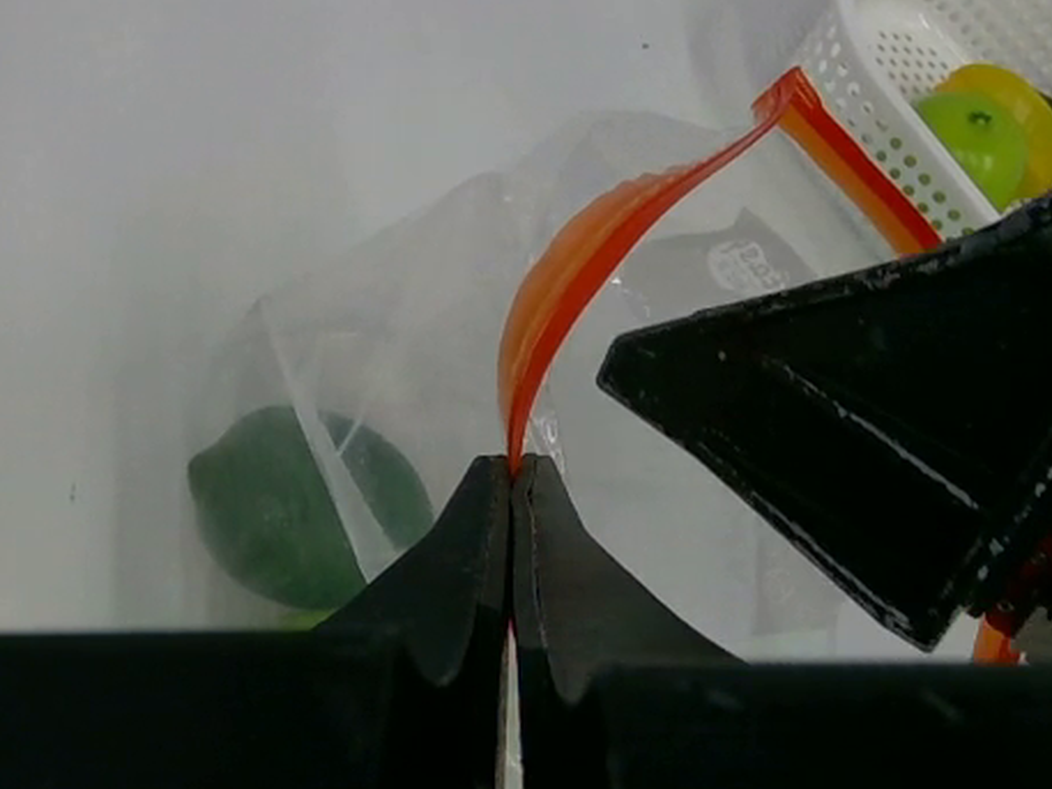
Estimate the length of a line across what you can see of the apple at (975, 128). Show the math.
True size ≈ 6.2 cm
Opposite edges: (945, 92), (1021, 182)
Apparent size = √((1021 − 945)² + (182 − 92)²) = 118 px
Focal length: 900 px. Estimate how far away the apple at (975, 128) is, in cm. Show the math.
Depth = focal length × true size ÷ apparent size = 900 × 6.2 ÷ 118 = 47.3 cm
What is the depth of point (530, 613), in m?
0.09
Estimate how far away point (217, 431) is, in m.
0.34
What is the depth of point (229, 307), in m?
0.36
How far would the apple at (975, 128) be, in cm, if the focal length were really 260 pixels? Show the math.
Depth = focal length × true size ÷ apparent size = 260 × 6.2 ÷ 118 = 13.7 cm
